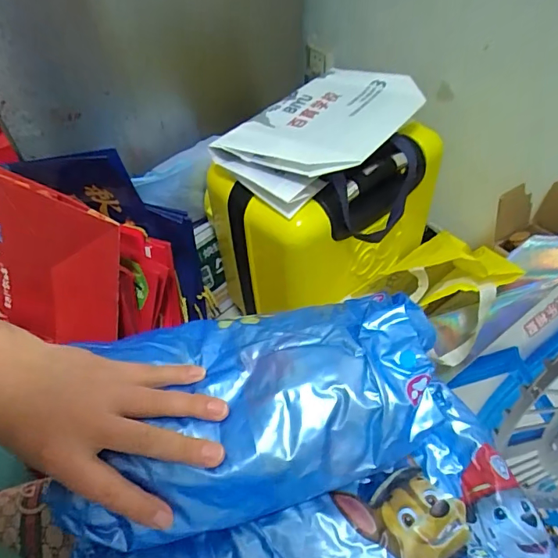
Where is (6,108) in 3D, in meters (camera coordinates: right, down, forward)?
(-0.378, -0.237, 0.629)

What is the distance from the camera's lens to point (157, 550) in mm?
313

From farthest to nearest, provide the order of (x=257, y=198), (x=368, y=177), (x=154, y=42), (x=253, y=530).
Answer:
(x=154, y=42)
(x=368, y=177)
(x=257, y=198)
(x=253, y=530)

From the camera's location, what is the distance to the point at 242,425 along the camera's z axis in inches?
12.22

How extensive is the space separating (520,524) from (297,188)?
42.1 cm

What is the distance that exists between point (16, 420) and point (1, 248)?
0.48 meters

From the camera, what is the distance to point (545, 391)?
56.5cm

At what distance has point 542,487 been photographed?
21.45 inches

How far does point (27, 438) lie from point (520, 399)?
0.56 metres

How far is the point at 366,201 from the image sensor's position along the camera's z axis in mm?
697

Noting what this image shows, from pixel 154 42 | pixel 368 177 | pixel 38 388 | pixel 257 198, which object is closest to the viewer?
pixel 38 388

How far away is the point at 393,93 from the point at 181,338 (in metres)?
0.54

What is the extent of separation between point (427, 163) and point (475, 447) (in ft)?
1.69

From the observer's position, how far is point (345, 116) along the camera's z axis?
66.1cm

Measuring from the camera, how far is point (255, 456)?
29.9 centimetres

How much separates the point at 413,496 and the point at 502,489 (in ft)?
0.20

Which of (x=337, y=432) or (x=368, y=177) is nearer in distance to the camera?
(x=337, y=432)

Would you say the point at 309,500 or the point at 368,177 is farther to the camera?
the point at 368,177

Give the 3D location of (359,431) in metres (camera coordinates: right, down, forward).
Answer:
(0.055, 0.104, 0.309)

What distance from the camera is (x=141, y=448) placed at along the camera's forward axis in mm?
285

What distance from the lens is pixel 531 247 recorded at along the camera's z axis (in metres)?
0.70

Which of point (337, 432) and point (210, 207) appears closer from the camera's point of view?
point (337, 432)

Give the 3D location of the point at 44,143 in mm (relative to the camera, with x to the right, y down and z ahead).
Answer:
(-351, -203, 678)
